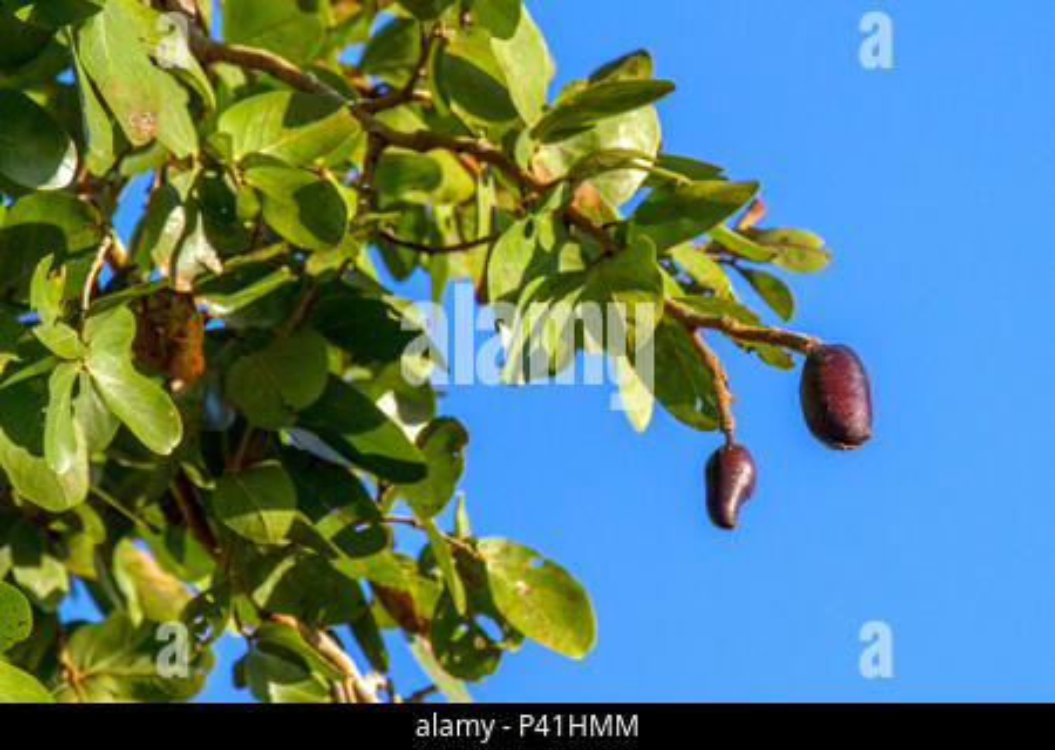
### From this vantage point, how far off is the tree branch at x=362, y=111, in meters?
1.047

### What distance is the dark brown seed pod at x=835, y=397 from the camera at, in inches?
33.3

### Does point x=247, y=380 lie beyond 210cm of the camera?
No

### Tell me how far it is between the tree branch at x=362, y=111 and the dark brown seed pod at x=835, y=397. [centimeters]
29.2

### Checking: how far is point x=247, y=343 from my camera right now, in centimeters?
105.3

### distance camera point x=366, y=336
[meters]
1.060

